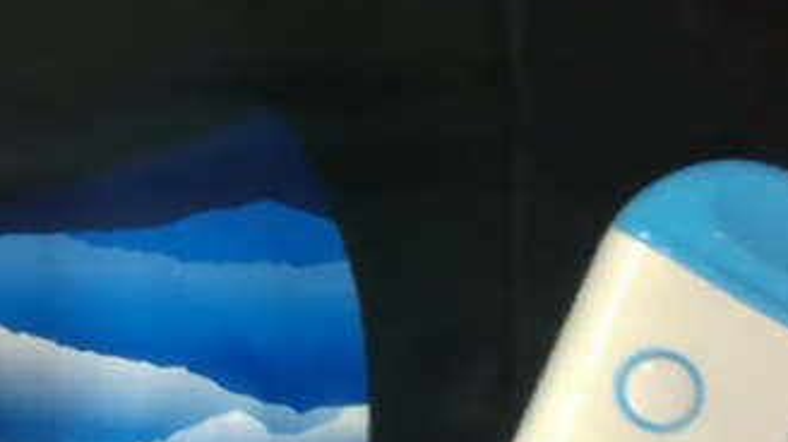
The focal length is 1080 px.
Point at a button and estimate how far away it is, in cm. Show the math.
Position in the image: (657, 378)
Endpoints: (618, 391), (702, 391)
Size in the image = 702 - 618 = 84 px
True size ≈ 2.3 cm
Distance from the camera = focal length * true size / size in the image = 1080 * 2.3 / 84 = 29.6 cm
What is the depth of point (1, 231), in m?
0.34
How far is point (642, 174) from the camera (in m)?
0.34
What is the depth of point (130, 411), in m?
0.33
